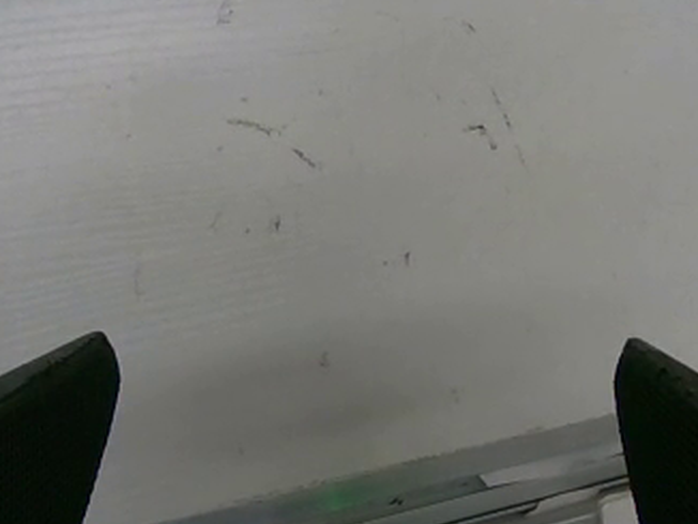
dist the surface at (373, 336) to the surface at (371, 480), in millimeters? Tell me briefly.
Measured point to point, the surface at (373, 336) and the surface at (371, 480) are 61 mm apart.
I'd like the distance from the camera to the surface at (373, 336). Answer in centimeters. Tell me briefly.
Looking through the camera, the surface at (373, 336) is about 32.4 cm away.
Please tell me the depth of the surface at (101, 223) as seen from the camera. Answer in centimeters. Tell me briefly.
Seen from the camera, the surface at (101, 223) lies at a depth of 29.6 cm.
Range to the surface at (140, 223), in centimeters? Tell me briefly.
In this image, the depth of the surface at (140, 223) is roughly 29.8 cm.
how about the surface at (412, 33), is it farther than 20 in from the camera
no
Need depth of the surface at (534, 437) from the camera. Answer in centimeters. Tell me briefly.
The camera sees the surface at (534, 437) at a depth of 35.1 cm.
